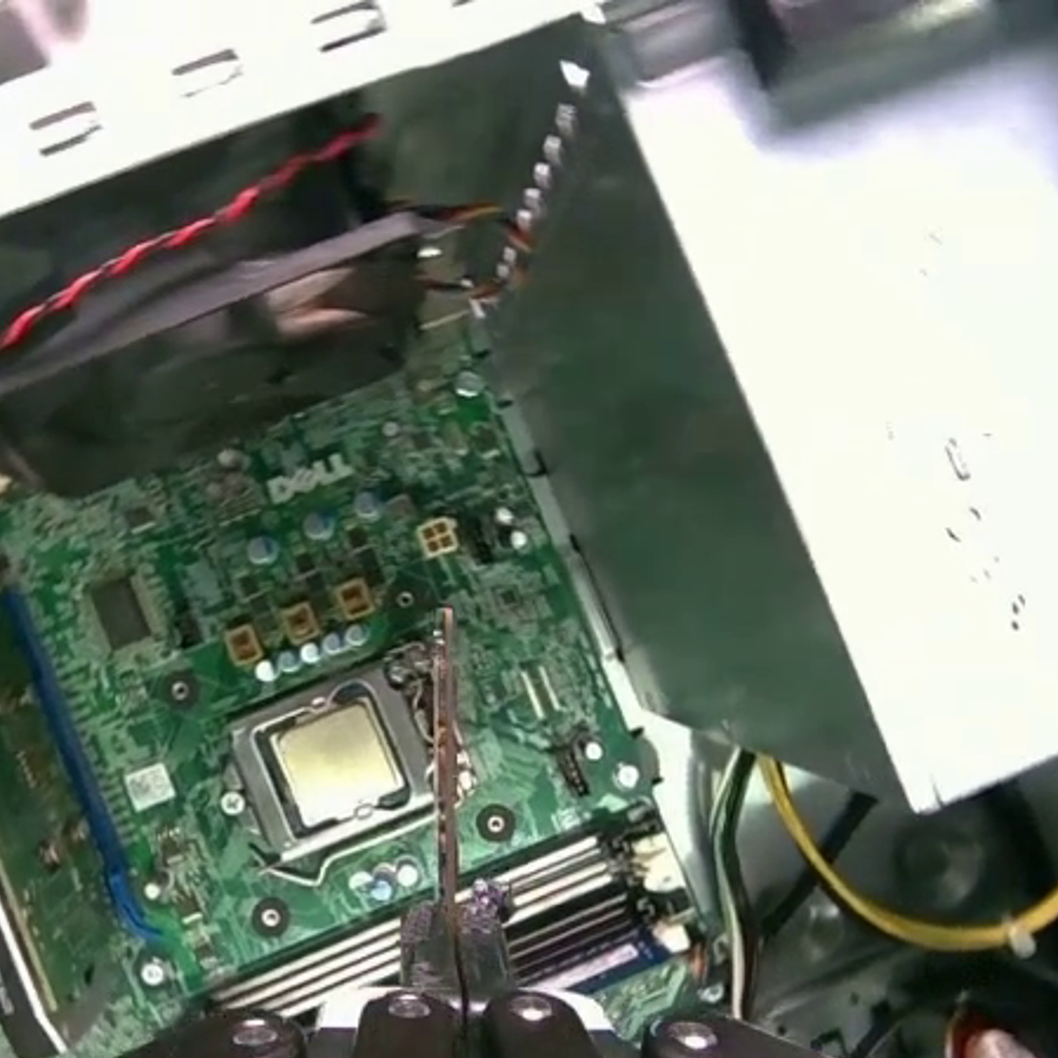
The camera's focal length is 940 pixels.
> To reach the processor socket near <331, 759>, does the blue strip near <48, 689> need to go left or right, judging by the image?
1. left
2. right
2
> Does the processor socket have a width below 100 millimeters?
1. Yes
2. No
1
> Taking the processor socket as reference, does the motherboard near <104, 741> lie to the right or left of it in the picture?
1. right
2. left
2
